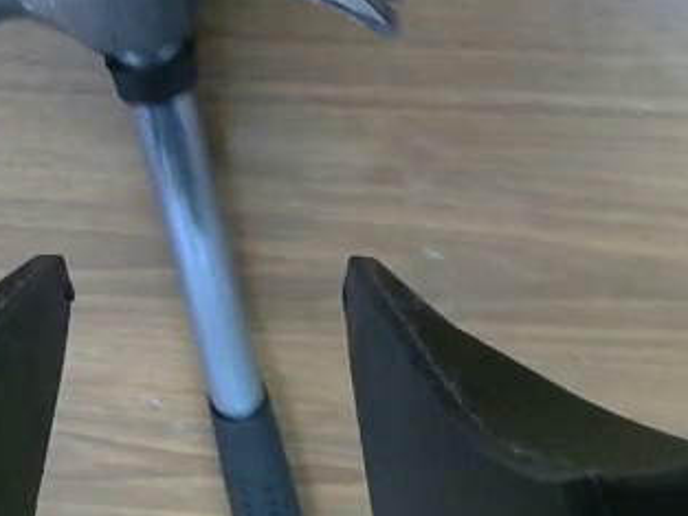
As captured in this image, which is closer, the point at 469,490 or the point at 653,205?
the point at 469,490

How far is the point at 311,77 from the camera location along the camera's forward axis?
0.507 ft

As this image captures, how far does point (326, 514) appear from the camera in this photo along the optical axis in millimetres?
247

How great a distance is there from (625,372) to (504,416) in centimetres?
12.5

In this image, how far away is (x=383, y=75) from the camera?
0.503 ft

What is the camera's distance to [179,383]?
21.5 cm

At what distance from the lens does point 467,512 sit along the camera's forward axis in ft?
0.245

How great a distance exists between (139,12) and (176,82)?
0.049ft

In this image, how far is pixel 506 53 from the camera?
14.9cm

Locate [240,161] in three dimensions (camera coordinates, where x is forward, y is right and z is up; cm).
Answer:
(16.8, -2.0, 1.9)

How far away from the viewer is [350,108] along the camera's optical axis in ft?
0.520

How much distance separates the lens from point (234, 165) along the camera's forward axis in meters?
0.169

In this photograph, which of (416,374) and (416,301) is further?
(416,301)

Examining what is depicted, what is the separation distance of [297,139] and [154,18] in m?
0.042

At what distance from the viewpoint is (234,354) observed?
0.190 m

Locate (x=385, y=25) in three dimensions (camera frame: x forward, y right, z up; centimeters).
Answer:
(13.5, 0.7, 3.7)

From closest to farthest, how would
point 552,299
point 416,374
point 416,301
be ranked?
point 416,374 < point 416,301 < point 552,299

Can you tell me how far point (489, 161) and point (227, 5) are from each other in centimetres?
5.7

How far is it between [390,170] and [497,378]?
8.0cm

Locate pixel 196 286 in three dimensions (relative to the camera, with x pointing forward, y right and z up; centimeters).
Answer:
(17.6, -3.0, -0.6)

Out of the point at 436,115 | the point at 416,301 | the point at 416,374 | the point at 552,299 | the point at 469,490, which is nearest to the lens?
the point at 469,490

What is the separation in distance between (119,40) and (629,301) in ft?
0.380
